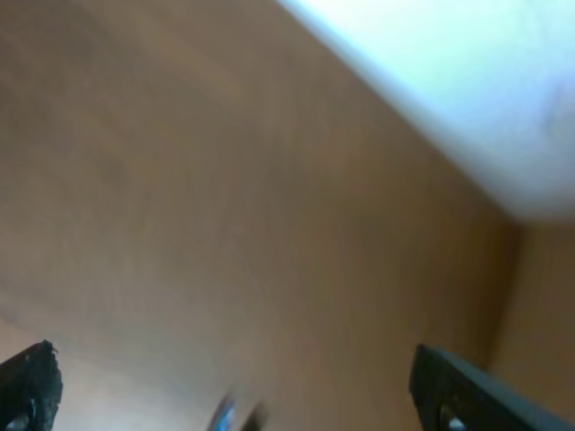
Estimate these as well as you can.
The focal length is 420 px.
What's the distance to the spot at <446, 292> from the camera position?
Answer:
Roughly 56.3 cm.
Verify: the spot at <380, 97> has smaller depth from the camera than the spot at <314, 306>. Reply YES or NO.
Answer:
NO
Tell me how far into the scene the spot at <37, 107> sits, measured from the camera.
Answer:
I'd say 31.0 cm.
Along the viewing direction, how far away is the spot at <523, 366>?
Answer:
Estimated at 59.0 cm.
